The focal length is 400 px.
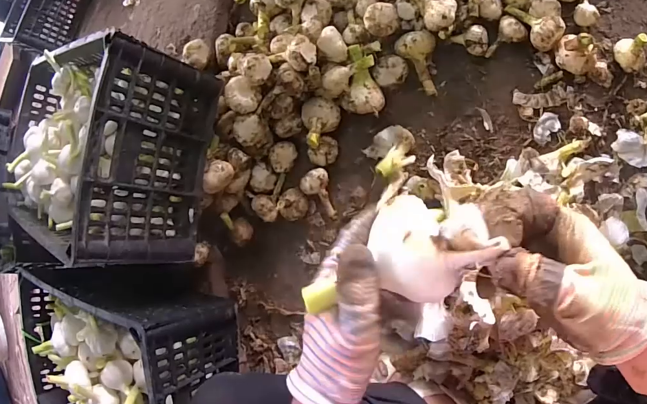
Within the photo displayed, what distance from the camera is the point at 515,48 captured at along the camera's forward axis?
1.865 ft

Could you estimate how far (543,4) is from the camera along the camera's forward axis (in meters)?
0.499

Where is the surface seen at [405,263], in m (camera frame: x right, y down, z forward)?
(0.046, 0.035, 0.224)

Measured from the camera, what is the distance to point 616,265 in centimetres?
18.2

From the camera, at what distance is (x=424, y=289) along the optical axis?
225 millimetres

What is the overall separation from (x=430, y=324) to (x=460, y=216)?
32.3 cm

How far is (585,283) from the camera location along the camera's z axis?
0.177 metres

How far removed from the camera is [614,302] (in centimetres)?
17.1

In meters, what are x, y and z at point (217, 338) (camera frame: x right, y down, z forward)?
(-0.187, 0.222, 0.621)

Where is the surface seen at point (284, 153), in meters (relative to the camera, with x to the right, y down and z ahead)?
(-0.069, -0.081, 0.685)

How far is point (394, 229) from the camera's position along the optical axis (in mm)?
235

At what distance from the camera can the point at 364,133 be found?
2.237 feet

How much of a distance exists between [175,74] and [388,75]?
13.29 inches

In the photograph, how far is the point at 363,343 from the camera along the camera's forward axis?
23.4cm
